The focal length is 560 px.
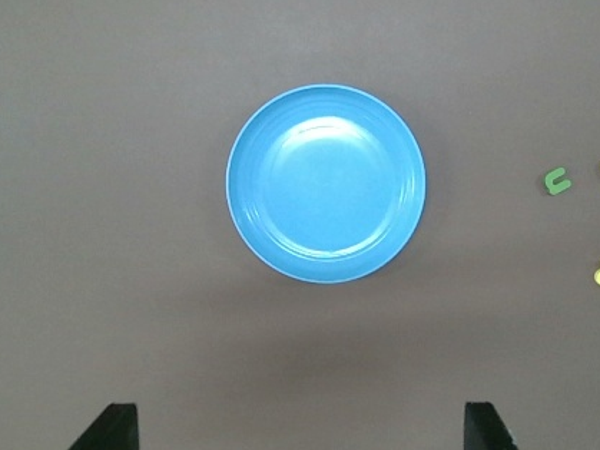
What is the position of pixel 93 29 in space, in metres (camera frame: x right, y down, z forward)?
(-0.207, -0.198, 0.565)

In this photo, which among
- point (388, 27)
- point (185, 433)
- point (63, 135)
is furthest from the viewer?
point (185, 433)

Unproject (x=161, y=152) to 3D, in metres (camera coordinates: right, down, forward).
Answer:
(-0.142, -0.075, 0.579)

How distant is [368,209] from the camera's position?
0.564 meters

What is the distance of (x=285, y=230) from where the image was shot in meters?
0.574

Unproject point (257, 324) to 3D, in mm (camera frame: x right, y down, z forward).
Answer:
(-45, 105, 599)

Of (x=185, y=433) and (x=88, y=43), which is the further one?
(x=185, y=433)

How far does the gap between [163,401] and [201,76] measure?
0.349 m

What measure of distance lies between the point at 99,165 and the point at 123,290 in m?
0.133

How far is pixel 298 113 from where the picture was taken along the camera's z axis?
1.814 ft

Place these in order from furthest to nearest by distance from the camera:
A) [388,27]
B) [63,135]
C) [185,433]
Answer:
[185,433]
[63,135]
[388,27]

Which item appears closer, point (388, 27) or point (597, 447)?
point (388, 27)

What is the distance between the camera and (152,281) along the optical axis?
600 millimetres

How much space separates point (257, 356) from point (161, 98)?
11.33 inches

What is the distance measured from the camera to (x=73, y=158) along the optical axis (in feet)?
1.922

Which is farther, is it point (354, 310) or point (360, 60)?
point (354, 310)

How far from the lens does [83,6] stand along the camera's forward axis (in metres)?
0.562

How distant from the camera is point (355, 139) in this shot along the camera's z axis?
556mm

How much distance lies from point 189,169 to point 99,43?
15.5 centimetres

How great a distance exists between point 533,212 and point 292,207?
25.0 centimetres

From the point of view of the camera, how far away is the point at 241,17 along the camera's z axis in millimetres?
554

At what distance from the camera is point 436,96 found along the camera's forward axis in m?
0.552

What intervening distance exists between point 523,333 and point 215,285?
1.089 ft
